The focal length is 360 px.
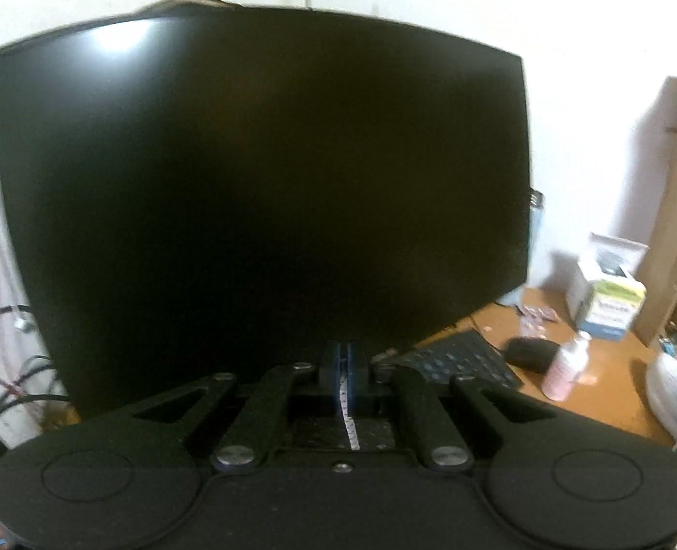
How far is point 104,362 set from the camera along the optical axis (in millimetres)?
200

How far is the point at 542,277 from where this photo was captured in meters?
0.672

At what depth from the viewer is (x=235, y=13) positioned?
187 millimetres

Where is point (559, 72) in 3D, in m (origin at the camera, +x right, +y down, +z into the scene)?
(0.385, -0.351, 0.469)

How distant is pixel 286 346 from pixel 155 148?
17.3 centimetres

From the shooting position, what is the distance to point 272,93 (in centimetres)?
21.8

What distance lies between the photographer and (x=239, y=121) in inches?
8.36

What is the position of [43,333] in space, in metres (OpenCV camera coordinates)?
(-0.189, 0.039, 0.172)

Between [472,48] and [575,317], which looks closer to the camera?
[472,48]

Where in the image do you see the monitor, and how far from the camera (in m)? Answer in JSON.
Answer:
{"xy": [263, 185], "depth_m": 0.233}

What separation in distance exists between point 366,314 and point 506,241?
0.221 meters

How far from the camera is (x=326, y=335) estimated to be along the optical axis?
0.967 feet

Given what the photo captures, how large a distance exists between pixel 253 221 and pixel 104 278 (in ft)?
0.350

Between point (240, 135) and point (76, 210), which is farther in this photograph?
point (240, 135)

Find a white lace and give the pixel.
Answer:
(351,430)

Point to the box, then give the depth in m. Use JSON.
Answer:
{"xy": [613, 299], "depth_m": 0.482}

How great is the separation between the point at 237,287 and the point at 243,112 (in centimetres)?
11.8

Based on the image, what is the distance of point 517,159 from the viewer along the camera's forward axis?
386 mm

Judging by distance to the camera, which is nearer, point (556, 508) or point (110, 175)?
point (556, 508)

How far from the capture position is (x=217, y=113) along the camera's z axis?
0.666ft
